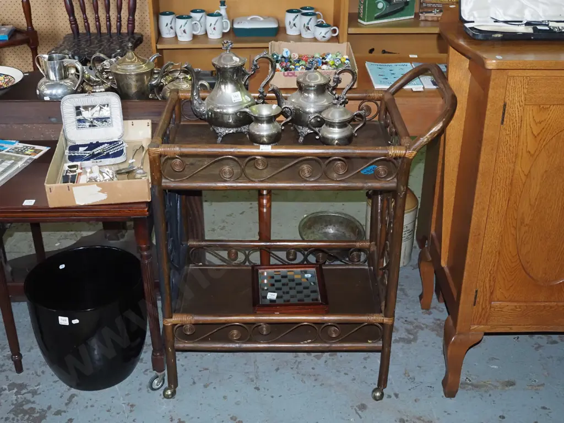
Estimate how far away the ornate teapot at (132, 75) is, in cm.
246.8
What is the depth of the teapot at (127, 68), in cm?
246.8
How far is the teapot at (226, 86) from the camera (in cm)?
213.9
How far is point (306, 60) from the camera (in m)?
2.63
